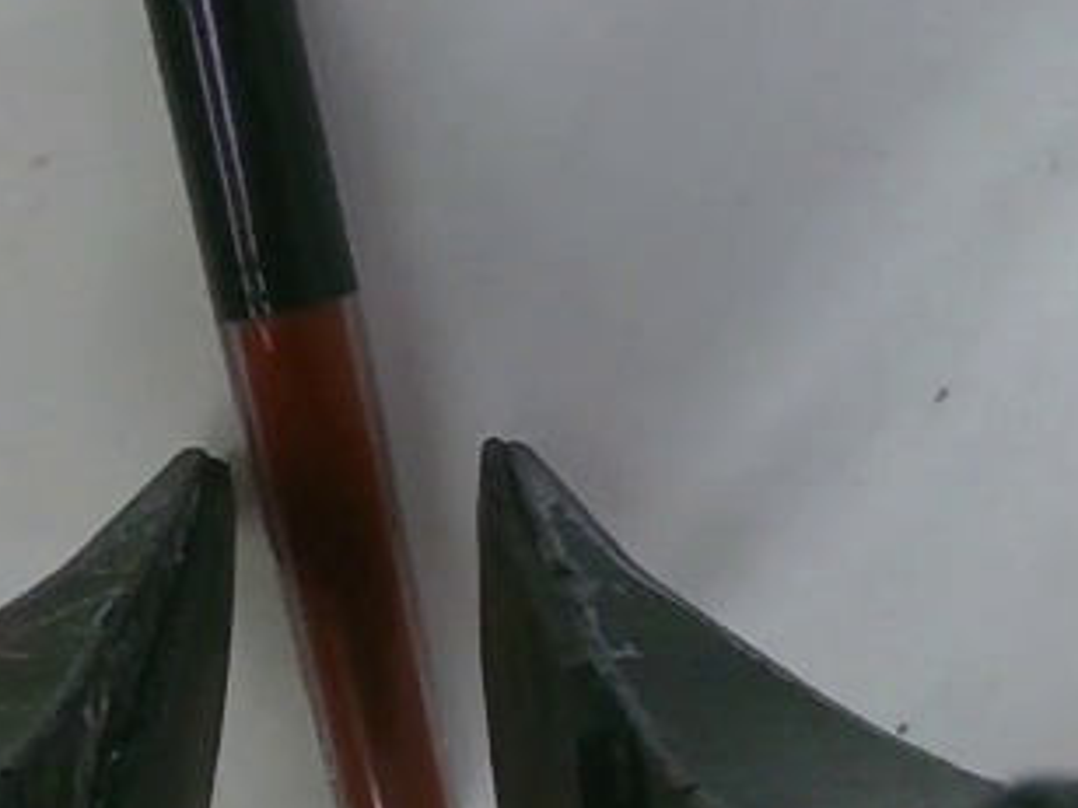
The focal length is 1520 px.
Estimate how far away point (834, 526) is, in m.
0.166
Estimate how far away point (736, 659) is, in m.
0.093
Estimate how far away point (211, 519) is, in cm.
12.9
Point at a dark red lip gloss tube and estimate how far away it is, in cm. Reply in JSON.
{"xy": [222, 8], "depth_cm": 13.4}
